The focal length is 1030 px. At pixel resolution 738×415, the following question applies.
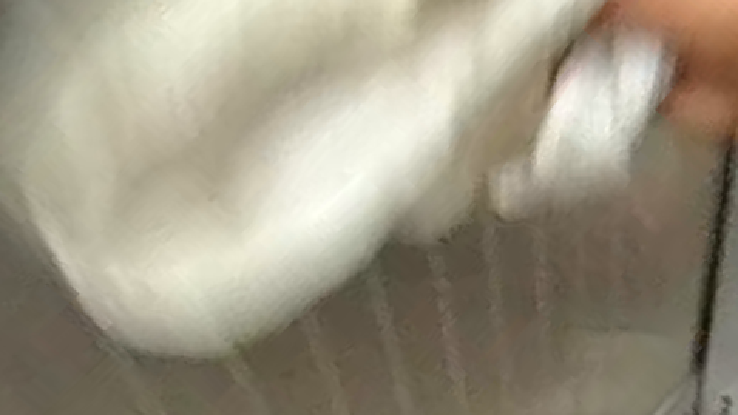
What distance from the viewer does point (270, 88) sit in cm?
24.7

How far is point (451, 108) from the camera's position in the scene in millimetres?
254

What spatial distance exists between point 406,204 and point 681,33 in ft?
0.28

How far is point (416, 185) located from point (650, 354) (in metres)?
0.65

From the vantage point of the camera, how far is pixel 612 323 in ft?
2.83

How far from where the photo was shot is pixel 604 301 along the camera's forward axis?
33.93 inches

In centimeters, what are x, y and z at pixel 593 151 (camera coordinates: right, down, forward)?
(6.1, -1.5, 27.6)

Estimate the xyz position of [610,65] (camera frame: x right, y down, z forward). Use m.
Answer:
(0.065, -0.038, 0.273)

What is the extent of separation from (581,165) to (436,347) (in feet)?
1.89

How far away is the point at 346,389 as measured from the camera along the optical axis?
0.81 meters

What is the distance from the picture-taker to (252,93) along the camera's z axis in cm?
24.6

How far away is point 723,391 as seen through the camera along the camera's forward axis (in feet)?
2.32

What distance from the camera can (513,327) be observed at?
0.85 m

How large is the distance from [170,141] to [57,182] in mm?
26

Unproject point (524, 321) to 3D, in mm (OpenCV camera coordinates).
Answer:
(131, 96, 856)

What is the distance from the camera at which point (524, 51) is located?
0.25 metres
